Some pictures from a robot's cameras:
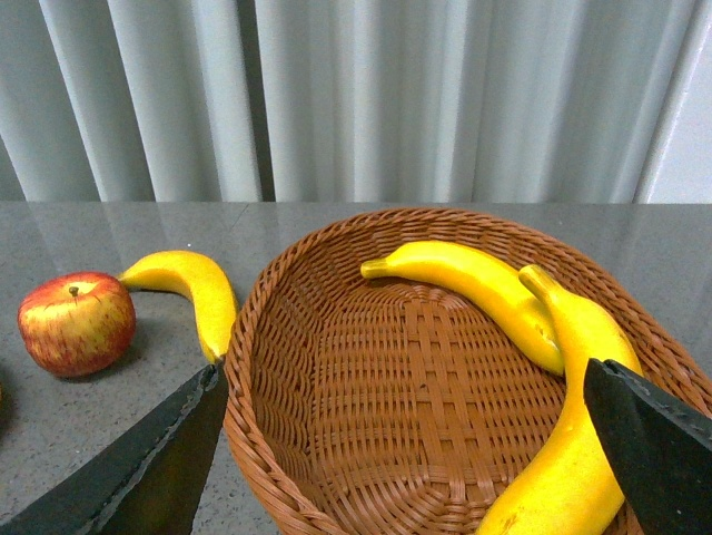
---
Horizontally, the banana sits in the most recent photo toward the left.
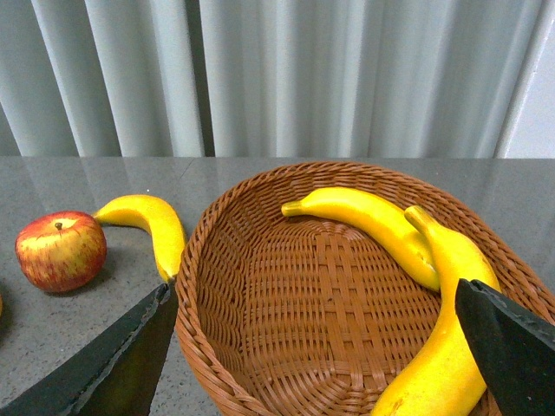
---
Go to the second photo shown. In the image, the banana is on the left.
